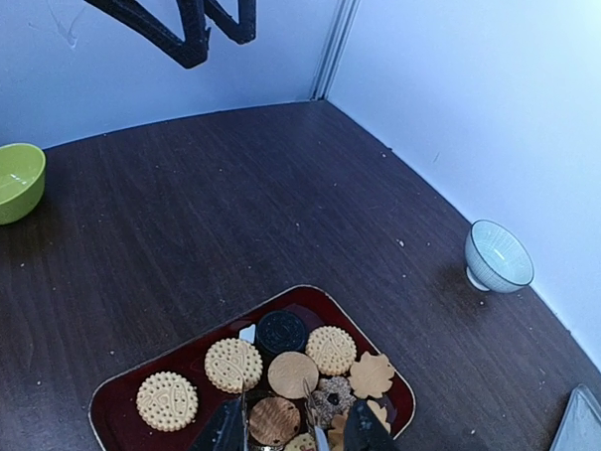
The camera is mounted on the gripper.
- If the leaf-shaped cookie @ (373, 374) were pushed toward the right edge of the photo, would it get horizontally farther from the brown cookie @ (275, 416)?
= yes
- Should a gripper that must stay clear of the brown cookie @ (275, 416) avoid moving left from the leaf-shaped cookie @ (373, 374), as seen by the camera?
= yes
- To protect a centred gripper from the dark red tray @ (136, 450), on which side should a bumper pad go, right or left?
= left
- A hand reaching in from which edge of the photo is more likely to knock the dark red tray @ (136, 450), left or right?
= left
